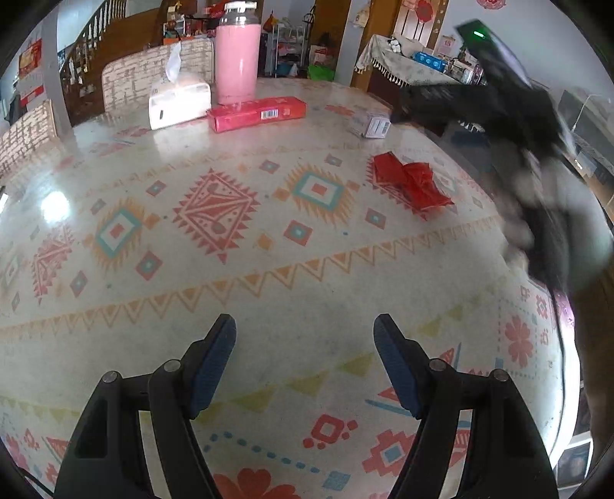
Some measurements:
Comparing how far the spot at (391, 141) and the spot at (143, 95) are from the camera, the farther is the spot at (143, 95).
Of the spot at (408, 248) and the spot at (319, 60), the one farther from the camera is the spot at (319, 60).
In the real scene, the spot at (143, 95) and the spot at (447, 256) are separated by 926 mm, point to point.
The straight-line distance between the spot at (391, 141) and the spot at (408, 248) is 211 mm.
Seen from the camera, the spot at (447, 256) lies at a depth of 187 mm.
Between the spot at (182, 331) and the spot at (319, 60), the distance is 3682 mm.
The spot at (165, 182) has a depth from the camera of 194 mm.
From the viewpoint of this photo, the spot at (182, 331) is 122 mm away.
